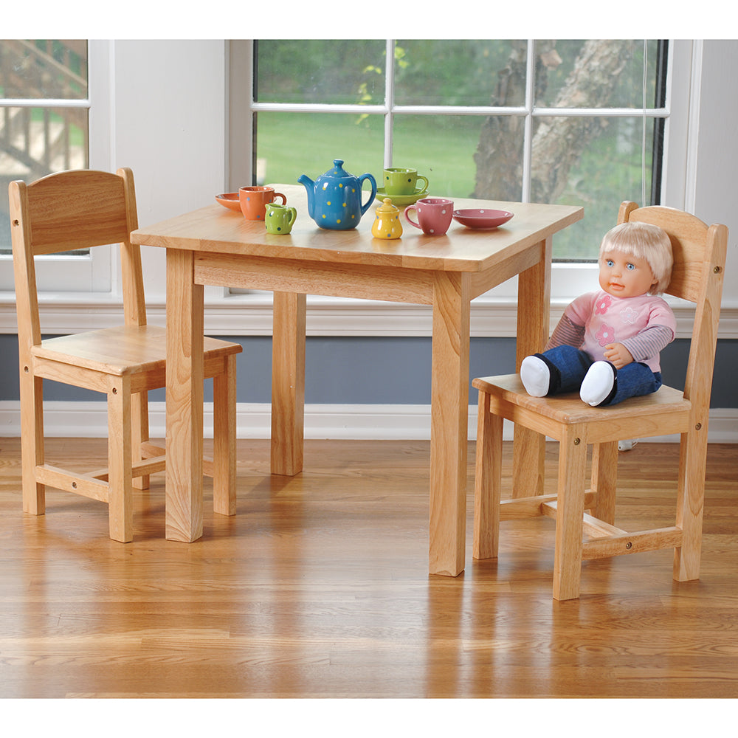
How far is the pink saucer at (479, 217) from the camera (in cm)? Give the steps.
Edge pixels: (453, 214), (512, 217)
Physical span ≈ 14.3 cm
Span in pixels = √((512 − 453)² + (217 − 214)²) = 59 px
Focal length ≈ 1980 px
Distance from the camera = focal length × physical span / span in pixels = 1980 × 14.3 / 59 = 479.9 cm
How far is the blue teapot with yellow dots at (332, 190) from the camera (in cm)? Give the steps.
Edge pixels: (297, 181), (375, 181)
Physical span ≈ 18.2 cm
Span in pixels = 375 − 297 = 78 px
Distance from the camera = focal length × physical span / span in pixels = 1980 × 18.2 / 78 = 462.0 cm
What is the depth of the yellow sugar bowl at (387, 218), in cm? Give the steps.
Edge pixels: (387, 198), (387, 239)
Physical span ≈ 9.3 cm
Span in pixels = 239 − 198 = 41 px
Distance from the camera = focal length × physical span / span in pixels = 1980 × 9.3 / 41 = 449.1 cm
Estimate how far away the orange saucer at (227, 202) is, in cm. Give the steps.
Edge pixels: (215, 199), (239, 199)
Physical span ≈ 6.2 cm
Span in pixels = 239 − 215 = 24 px
Distance from the camera = focal length × physical span / span in pixels = 1980 × 6.2 / 24 = 511.5 cm
